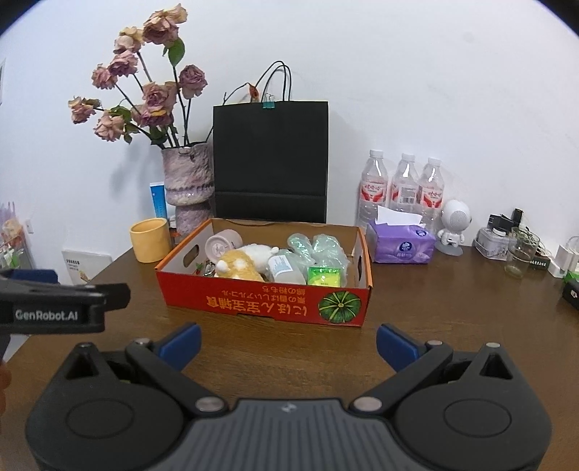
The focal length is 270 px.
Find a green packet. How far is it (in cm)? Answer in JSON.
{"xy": [318, 275], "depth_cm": 40.8}
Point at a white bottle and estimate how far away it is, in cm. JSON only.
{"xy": [405, 180], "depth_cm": 57.9}
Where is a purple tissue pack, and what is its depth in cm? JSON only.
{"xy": [391, 244], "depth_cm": 53.2}
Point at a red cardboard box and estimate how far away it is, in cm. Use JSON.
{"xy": [294, 303], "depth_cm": 37.7}
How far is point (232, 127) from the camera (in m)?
0.52
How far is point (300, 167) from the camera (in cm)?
53.6
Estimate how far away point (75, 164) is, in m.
0.77
